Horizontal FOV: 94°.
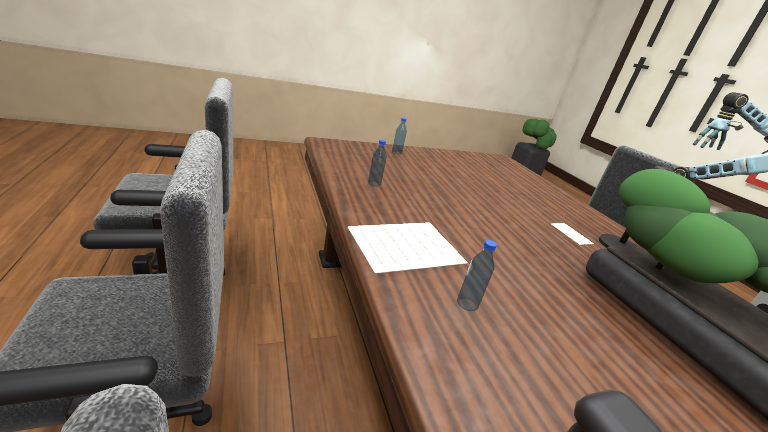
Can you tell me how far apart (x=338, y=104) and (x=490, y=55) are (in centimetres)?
206.9

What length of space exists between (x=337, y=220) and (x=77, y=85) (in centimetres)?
367.0

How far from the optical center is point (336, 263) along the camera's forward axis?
7.644 feet

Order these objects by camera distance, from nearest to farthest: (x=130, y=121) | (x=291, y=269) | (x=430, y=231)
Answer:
1. (x=430, y=231)
2. (x=291, y=269)
3. (x=130, y=121)

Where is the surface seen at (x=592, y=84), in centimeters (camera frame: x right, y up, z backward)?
(277.8, 175.2, -476.1)

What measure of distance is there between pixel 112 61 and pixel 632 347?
4.503 m

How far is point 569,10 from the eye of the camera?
15.143 feet

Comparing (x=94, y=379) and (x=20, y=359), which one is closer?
(x=94, y=379)

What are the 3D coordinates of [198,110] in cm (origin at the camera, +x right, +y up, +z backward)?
(-200.5, 114.0, -386.2)

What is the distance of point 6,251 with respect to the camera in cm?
191.9

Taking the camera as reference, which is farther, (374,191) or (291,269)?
(291,269)

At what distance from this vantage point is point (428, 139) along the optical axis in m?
4.897

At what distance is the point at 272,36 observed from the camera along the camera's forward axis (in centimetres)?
374.9

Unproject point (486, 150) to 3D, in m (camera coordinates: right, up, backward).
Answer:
(1.516, 0.969, -5.284)

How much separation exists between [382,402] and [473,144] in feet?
13.947

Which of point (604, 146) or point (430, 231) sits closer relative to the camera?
point (430, 231)

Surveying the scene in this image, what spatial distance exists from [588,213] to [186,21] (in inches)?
152.52

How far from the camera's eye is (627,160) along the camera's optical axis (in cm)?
224.2

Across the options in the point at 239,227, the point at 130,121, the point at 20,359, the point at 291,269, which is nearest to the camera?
the point at 20,359

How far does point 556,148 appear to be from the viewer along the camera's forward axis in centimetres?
530.4

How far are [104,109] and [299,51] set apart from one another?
6.721ft

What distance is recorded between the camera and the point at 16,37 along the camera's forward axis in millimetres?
3157

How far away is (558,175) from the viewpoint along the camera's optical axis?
5220 millimetres
